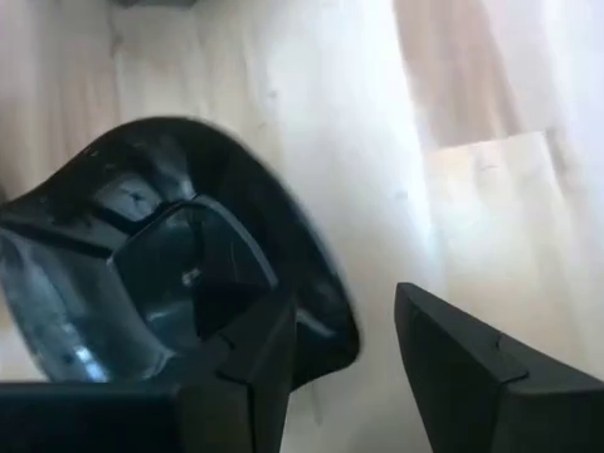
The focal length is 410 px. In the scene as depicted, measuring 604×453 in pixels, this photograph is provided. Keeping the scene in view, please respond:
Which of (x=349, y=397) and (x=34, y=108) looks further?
(x=34, y=108)

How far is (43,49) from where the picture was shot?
149 mm

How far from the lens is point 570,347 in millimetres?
116

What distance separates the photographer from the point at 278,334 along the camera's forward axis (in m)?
0.08

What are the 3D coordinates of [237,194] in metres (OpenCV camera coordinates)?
(-0.019, -0.009, 0.119)

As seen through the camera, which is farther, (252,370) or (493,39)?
(493,39)

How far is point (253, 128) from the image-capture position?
13.4 cm

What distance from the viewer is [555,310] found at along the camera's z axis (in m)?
0.12

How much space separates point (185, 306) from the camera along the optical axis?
4.58 inches

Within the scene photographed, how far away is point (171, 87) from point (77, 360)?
0.09m

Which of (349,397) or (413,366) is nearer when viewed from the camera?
(413,366)

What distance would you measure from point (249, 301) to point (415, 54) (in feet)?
0.30

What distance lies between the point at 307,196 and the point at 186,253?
4.1 centimetres

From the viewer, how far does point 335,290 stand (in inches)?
4.57

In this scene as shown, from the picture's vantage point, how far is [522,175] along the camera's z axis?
121mm

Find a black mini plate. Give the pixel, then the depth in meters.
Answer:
(162, 283), 0.117 meters

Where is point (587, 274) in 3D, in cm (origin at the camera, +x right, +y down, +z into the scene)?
(8.3, 1.4, 11.7)

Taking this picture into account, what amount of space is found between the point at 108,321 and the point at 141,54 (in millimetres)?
91
